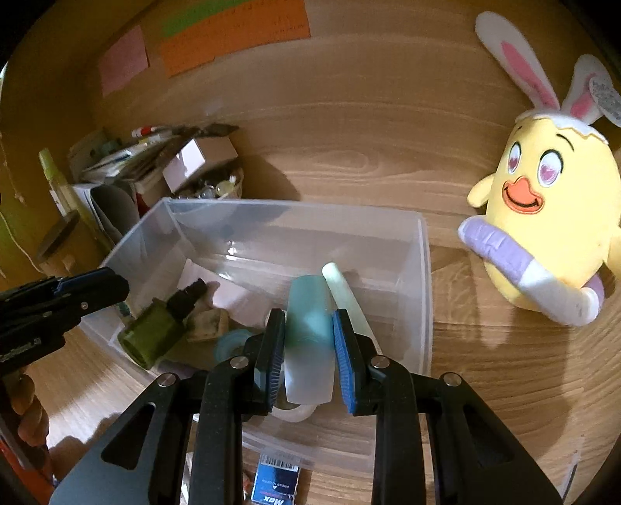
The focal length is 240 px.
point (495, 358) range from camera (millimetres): 138
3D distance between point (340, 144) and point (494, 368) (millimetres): 272
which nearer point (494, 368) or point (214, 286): point (494, 368)
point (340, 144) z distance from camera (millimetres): 251
